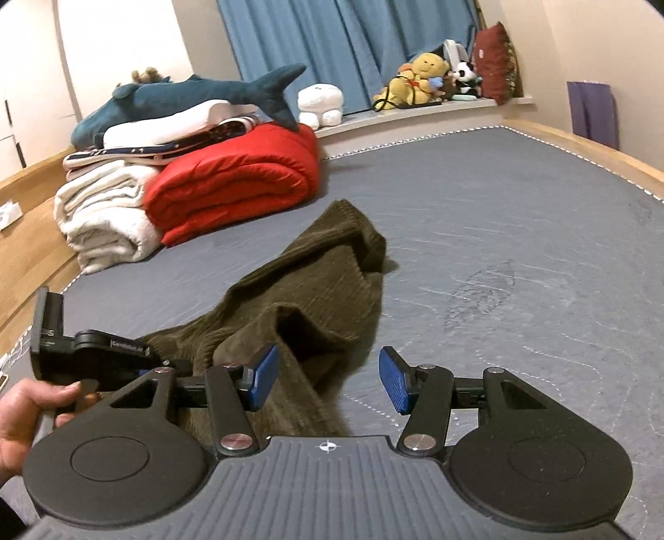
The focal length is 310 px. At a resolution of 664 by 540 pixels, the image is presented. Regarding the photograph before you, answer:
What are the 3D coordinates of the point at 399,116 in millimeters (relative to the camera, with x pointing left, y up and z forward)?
(-302, 743, 1253)

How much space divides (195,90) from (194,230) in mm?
554

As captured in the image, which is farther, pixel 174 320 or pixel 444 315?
pixel 174 320

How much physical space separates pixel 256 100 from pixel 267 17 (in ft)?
4.178

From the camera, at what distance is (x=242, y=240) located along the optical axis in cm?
85.2

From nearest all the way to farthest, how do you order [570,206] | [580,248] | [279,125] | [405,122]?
[580,248]
[570,206]
[279,125]
[405,122]

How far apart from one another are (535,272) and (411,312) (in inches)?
7.73

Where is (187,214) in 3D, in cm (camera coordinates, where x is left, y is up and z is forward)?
(50.8, 23.3, 99.5)

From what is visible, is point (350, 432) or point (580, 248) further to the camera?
point (580, 248)

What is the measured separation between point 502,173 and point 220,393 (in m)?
0.866

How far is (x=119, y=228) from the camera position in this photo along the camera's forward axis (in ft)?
3.224

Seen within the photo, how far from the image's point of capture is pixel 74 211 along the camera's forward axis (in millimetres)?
1033

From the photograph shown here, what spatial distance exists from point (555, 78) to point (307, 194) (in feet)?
4.317

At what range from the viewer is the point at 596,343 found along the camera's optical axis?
0.819ft

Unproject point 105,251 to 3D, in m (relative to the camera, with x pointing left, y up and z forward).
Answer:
(0.976, 0.126, 1.080)

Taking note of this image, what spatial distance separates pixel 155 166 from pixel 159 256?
1.163 feet

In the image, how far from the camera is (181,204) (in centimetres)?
96.0

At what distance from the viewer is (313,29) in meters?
1.538

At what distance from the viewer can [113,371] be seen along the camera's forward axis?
9.84 inches

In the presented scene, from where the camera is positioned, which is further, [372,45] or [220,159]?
[372,45]

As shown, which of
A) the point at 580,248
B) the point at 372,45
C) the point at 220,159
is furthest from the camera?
the point at 372,45

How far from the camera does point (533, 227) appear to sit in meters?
0.476

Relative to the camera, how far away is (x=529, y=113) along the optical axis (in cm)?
109.4
